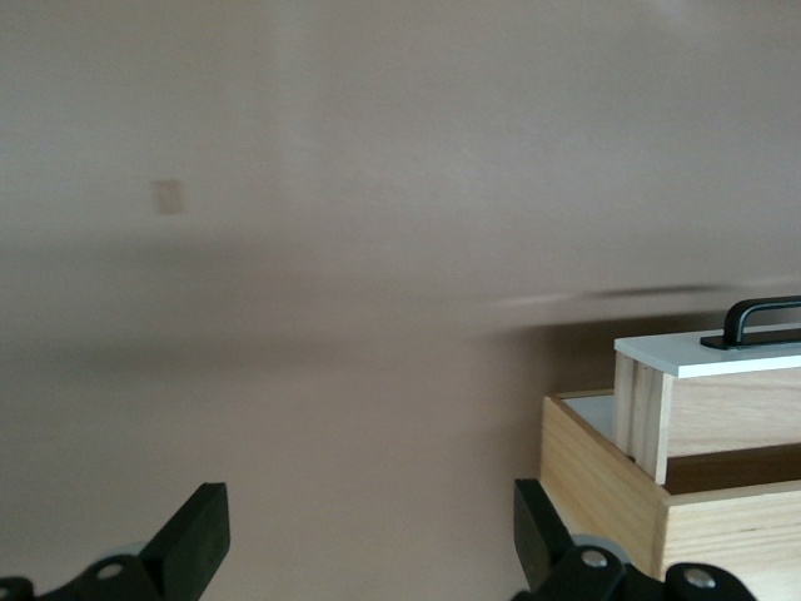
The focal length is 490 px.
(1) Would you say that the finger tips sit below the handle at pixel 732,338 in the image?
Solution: yes
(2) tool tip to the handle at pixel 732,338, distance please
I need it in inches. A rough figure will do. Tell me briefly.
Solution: roughly 14 inches
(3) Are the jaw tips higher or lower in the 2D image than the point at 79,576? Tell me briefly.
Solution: The jaw tips are higher in the 2D image.
